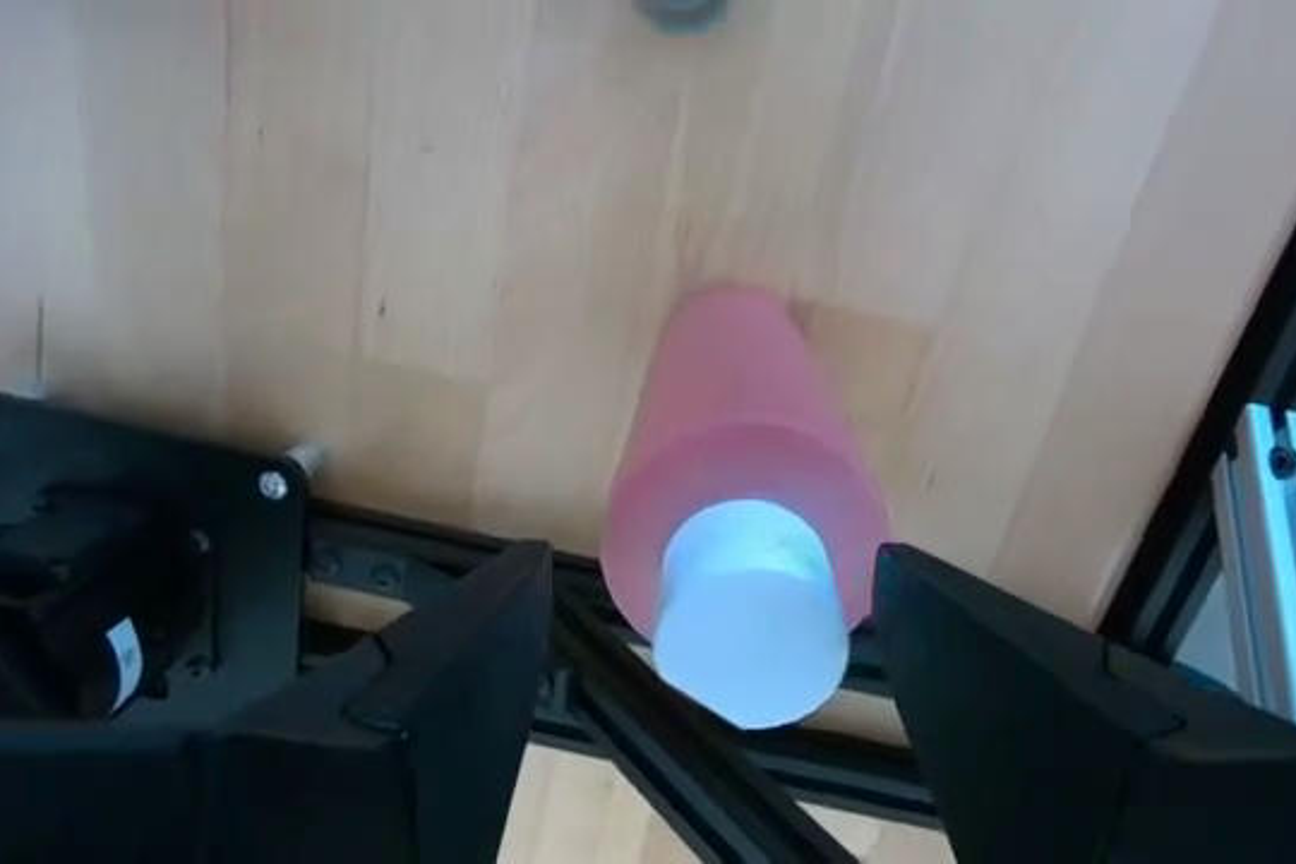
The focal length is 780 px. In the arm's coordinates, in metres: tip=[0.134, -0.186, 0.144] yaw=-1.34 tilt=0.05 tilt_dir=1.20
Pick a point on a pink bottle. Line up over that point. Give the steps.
Pink bottle: at (745, 526)
Spot straight below the gripper: (710, 575)
Error right in the picture ≈ 0.004 m
Error up in the picture ≈ 0.005 m
Picture right, in the arm's axes = (cos(yaw), sin(yaw)) = (cos(-1.34), sin(-1.34)) = (0.229, -0.973)
Picture up, in the arm's axes = (-sin(yaw), cos(yaw)) = (0.973, 0.229)
Move = error right · picture right + error up · picture up = 0.004 · (0.229, -0.973) + 0.005 · (0.973, 0.229) = (0.006, -0.003) m
Goal = tip + move = (0.134, -0.186) + (0.006, -0.003) = (0.140, -0.189) m
Length of the move = √(0.006² + (-0.003)²) = 0.007 m
Lined up already (within 0.02 m)? 0.007 < 0.02, so yes
